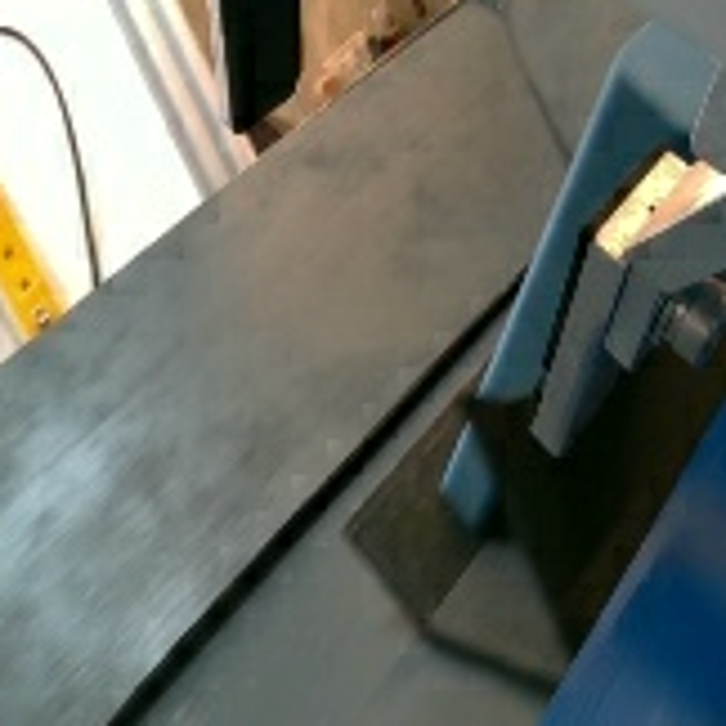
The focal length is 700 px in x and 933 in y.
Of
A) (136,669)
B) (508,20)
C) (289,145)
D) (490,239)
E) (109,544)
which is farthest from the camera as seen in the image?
(508,20)

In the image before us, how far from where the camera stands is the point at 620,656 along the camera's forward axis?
11.5 centimetres

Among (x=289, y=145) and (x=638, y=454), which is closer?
(x=638, y=454)

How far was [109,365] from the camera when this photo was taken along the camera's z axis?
1.422 ft

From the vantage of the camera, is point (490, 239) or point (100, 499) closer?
point (100, 499)

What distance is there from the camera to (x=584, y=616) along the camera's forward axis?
0.577ft

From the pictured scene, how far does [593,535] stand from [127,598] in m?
0.26

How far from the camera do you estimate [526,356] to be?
0.19 meters

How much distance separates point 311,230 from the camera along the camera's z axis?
0.49 meters

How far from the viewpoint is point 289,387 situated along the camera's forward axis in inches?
16.65

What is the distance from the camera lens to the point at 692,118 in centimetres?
13.2

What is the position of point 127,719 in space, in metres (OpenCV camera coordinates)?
(-0.114, 0.129, 0.334)

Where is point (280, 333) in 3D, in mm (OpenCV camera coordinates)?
(-52, -14, 444)

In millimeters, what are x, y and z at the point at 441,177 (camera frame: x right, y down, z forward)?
(57, -102, 518)

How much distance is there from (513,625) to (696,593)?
103mm

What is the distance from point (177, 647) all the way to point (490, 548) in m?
0.18

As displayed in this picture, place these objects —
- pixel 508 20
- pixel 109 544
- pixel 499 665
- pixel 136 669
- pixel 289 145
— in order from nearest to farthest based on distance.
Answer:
pixel 499 665 < pixel 136 669 < pixel 109 544 < pixel 289 145 < pixel 508 20

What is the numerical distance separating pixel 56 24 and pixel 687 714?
0.58 metres

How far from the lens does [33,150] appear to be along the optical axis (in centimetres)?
53.8

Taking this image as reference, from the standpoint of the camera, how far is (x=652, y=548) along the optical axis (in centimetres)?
13.0

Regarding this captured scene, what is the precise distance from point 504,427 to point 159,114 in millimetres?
494

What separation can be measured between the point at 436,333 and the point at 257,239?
13.7 centimetres

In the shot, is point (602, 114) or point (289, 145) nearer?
point (602, 114)
